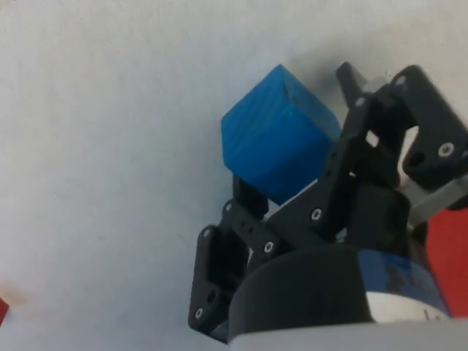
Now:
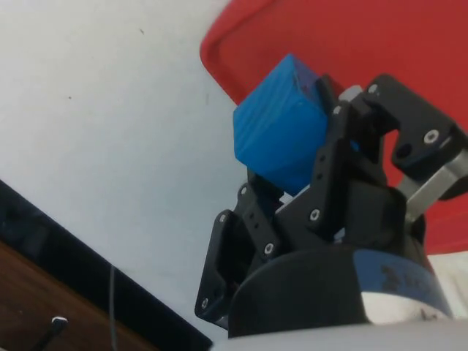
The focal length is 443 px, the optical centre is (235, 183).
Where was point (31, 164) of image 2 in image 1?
out of view
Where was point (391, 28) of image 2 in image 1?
[446, 263]
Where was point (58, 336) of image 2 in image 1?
out of view
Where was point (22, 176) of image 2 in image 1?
out of view
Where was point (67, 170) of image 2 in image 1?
out of view
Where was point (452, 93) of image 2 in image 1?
out of view
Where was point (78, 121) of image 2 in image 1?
out of view
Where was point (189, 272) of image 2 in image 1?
out of view
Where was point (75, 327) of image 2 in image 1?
out of view
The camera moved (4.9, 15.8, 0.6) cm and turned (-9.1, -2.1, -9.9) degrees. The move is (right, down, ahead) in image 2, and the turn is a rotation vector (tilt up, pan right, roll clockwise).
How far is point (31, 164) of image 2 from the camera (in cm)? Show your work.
In image 1: out of view, so can't triangulate
Estimated depth ≈ 52.4 cm
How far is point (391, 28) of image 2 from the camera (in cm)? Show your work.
In image 1: (446, 263)
Lens distortion: small
Without the rotation = (446, 263) rotated by (9.1, 2.1, 9.9) degrees = (450, 229)
Shift in y = 229 - 28 = 201 px
Pixels from centre = 229 - 183 = 46 px
Depth = (focal length * move down - pixels from centre * move ahead) / shift = (443 * 15.8 - 46 * 0.6) / 201 = (6999.4 - 27.6) / 201 = 6971.8 / 201 = 34.7 cm
